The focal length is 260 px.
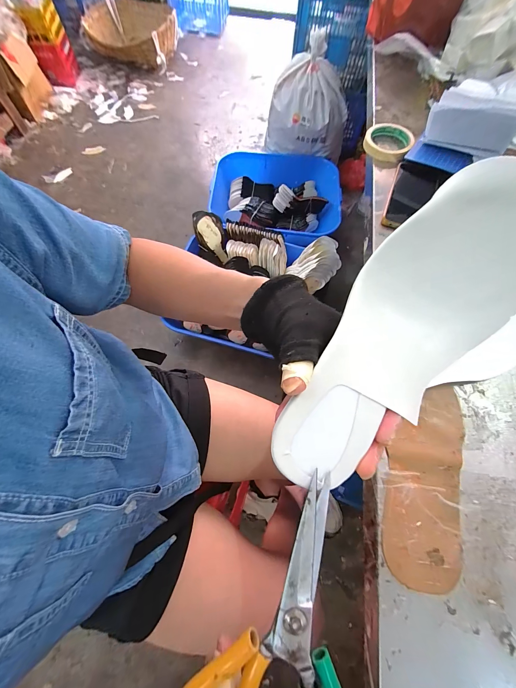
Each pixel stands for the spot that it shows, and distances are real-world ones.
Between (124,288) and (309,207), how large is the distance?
1.229 meters

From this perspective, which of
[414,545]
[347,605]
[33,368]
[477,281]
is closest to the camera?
[33,368]

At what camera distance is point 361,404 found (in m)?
0.162

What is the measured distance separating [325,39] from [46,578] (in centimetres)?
170.8

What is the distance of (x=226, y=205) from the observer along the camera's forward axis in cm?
136.6

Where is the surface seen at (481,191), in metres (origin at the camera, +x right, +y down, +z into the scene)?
(0.142, -0.097, 0.166)

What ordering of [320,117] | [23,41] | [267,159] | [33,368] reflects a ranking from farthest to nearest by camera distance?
[23,41] → [267,159] → [320,117] → [33,368]

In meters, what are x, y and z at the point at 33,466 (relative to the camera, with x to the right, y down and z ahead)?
(-0.130, 0.071, 0.150)

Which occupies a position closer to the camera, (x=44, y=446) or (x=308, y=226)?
(x=44, y=446)

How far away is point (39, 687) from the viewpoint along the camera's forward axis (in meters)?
0.722

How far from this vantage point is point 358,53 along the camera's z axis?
1180 millimetres

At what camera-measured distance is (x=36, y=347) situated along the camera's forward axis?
0.154 meters

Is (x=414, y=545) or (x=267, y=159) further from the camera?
(x=267, y=159)

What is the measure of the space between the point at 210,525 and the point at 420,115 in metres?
0.897

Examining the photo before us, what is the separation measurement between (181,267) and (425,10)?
2.961 ft

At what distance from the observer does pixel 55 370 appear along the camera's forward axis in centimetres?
16.0

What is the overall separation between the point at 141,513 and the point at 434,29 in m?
1.113

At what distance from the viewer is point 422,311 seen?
7.32 inches

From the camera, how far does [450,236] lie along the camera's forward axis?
0.177 m

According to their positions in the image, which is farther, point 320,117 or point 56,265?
point 320,117

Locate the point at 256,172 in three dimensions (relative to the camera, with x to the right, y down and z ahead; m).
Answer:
(-0.006, -0.892, 1.356)

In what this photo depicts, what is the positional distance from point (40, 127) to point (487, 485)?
257.6 centimetres

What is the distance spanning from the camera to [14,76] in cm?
146.0
